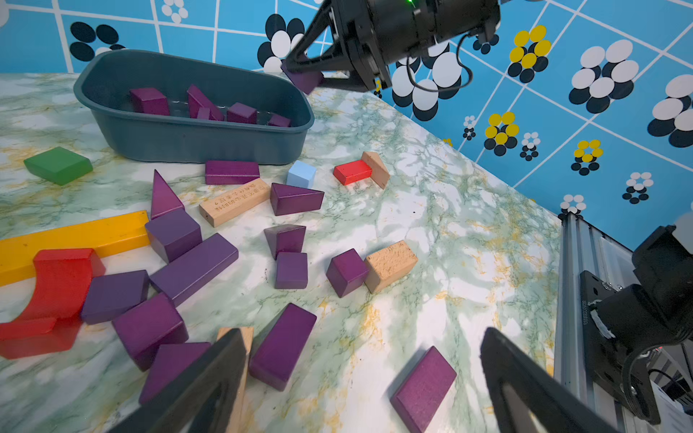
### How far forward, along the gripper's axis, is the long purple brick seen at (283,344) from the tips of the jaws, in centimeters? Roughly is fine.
6 cm forward.

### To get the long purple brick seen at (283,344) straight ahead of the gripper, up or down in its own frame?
Move the gripper down.

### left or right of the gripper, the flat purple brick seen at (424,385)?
I'd say right.

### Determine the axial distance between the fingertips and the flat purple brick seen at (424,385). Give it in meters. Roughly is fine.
0.05 m along the approach axis.

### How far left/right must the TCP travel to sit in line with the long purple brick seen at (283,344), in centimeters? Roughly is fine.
Close to 6 cm to the left.

